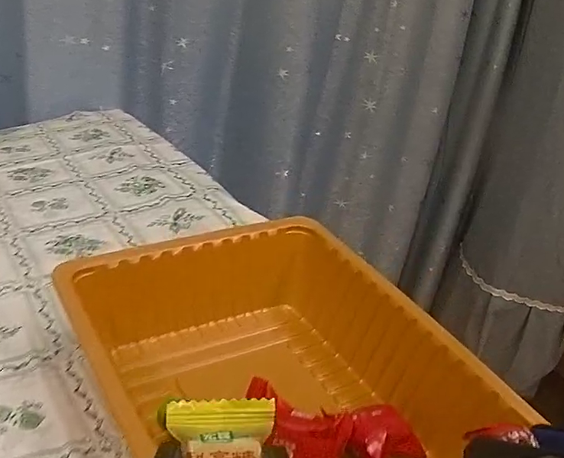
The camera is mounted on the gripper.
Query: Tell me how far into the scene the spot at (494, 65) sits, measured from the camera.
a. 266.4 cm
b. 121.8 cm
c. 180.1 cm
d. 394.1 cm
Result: b. 121.8 cm
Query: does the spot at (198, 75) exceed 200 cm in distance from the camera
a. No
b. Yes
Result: a. No
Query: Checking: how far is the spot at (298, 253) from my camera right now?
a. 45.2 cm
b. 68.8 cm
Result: a. 45.2 cm
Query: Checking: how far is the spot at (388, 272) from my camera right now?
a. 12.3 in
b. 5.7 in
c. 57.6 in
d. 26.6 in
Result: c. 57.6 in
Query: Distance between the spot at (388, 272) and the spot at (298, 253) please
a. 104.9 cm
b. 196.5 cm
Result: a. 104.9 cm
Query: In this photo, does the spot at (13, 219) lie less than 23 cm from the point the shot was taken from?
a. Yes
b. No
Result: b. No
